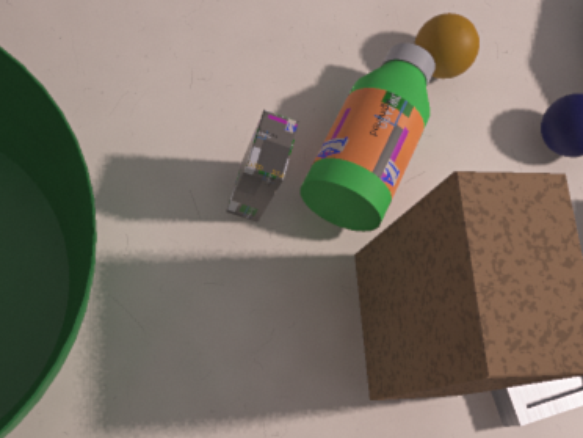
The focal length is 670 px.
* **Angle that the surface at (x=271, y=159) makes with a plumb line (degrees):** 90
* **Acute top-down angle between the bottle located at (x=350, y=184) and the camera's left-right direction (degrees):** 64
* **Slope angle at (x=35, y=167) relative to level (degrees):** 72
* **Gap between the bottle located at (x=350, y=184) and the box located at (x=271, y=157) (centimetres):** 1.5
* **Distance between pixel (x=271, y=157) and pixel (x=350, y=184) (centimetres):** 4.9
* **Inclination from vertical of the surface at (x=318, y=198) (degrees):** 0
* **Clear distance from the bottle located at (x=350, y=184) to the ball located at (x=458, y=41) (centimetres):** 0.7
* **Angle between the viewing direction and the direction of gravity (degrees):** 24
